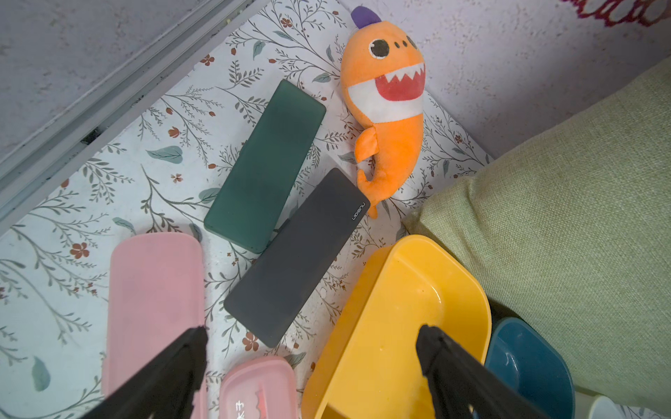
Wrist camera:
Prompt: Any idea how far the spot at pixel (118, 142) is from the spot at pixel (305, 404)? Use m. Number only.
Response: 0.314

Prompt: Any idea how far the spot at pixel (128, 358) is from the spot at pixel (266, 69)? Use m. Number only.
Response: 0.331

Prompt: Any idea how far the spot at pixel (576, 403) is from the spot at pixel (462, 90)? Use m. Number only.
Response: 0.446

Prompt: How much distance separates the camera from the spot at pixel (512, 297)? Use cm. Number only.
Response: 28.9

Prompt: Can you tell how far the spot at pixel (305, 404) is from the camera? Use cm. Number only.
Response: 23.6

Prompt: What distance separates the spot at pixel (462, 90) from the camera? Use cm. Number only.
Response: 41.1

